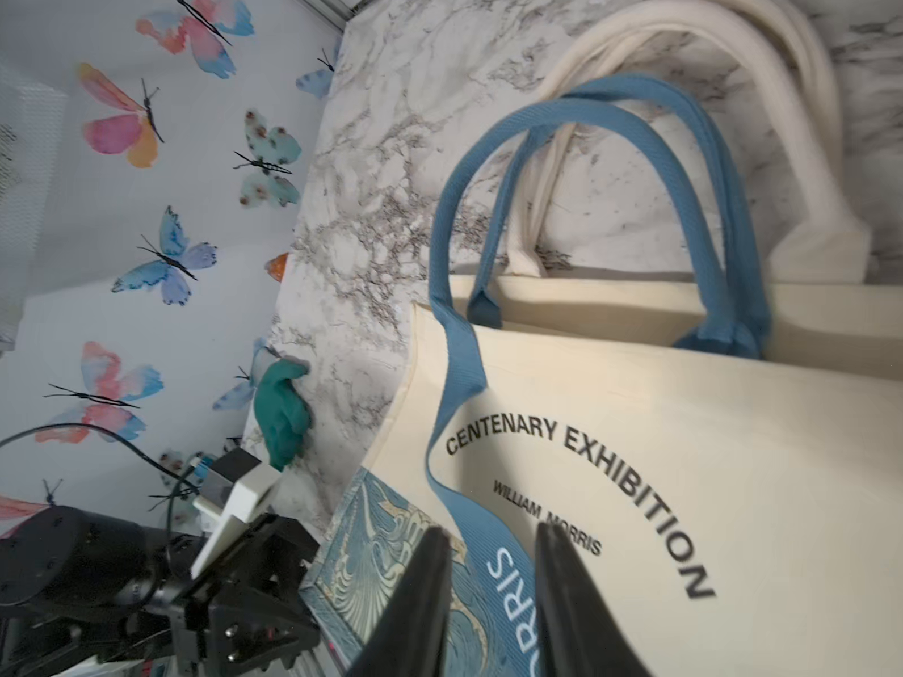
left or right the bag near (x=788, y=512) - right
depth reading for the bag near (x=788, y=512) - 5 inches
